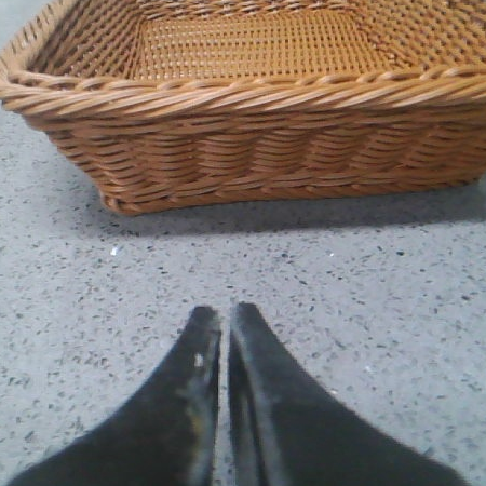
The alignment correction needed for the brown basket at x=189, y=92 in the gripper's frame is 1 cm to the left and 5 cm up.
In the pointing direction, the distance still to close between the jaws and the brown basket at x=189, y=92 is 8 cm.
